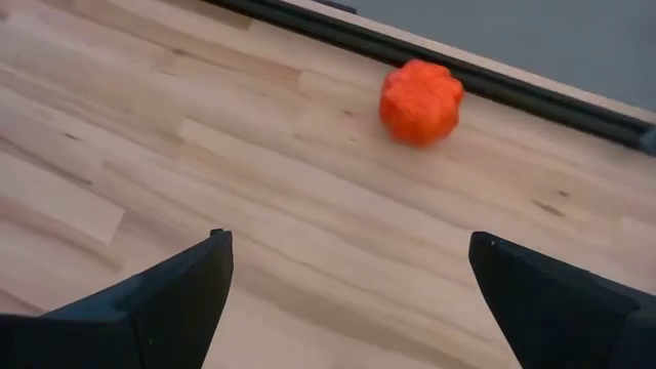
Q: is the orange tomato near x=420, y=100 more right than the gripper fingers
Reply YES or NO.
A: YES.
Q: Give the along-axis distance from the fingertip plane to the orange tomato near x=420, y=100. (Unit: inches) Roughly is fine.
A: 8
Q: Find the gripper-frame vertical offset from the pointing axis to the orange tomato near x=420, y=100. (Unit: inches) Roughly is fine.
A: up 1
